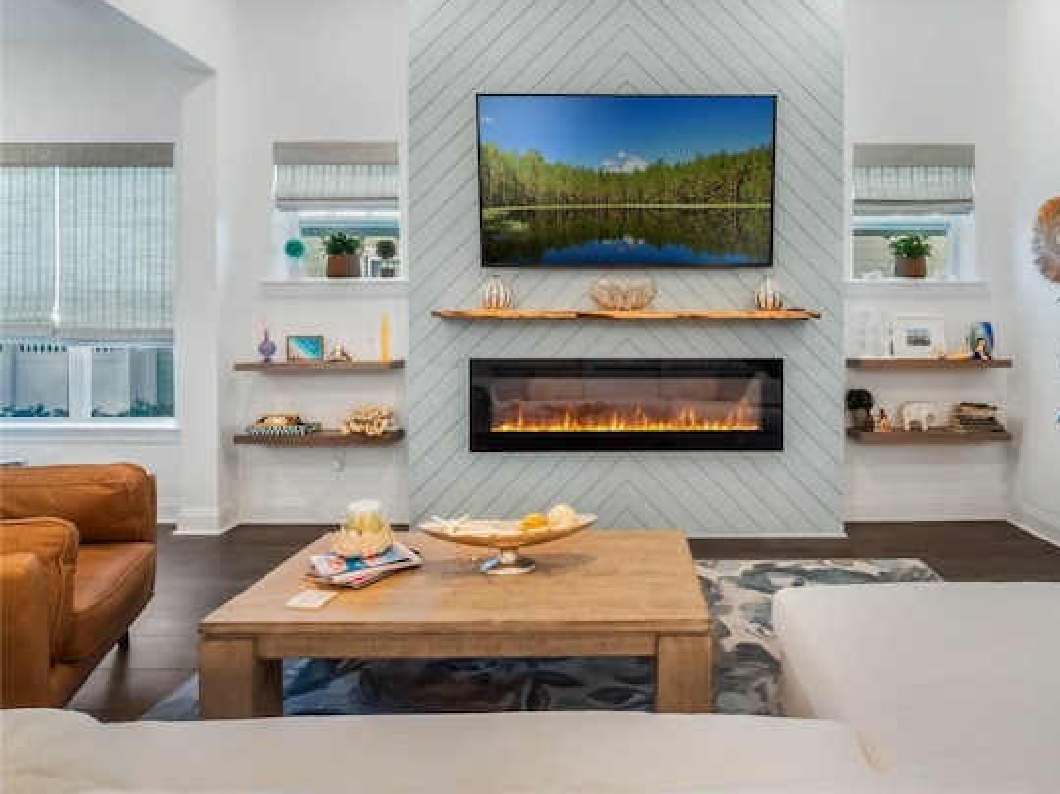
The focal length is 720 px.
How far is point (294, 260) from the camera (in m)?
4.25
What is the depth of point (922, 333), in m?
4.24
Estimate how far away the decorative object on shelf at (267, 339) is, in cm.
412.9
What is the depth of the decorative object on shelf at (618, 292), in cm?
381.1
